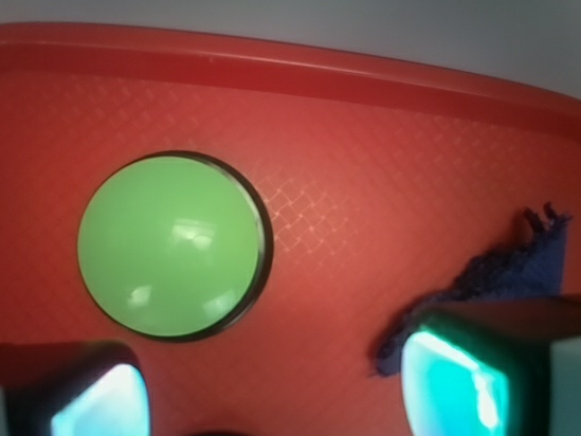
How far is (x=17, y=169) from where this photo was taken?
0.523 ft

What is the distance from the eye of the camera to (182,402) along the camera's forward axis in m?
0.16

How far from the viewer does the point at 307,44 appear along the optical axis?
0.17 meters

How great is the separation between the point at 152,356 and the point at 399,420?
0.13 m

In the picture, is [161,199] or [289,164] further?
[289,164]

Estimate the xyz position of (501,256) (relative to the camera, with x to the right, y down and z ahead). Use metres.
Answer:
(0.106, 0.019, 0.173)

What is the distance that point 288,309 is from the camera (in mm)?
172

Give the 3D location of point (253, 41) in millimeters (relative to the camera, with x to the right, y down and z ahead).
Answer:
(-17, -83, 166)

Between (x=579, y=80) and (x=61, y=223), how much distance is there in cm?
27.6

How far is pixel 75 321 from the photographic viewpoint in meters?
0.16

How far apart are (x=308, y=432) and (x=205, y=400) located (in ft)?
0.18

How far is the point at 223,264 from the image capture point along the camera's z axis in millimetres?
137

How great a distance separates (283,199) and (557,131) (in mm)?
166

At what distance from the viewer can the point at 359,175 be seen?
0.601 ft

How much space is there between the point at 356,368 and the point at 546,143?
16.9 cm

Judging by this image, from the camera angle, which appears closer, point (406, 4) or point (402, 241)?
point (406, 4)

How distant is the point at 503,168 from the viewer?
19.4cm

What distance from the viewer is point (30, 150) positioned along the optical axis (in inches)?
6.34

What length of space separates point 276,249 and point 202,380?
0.07 m

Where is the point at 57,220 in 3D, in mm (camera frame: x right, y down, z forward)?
(-112, 1, 161)
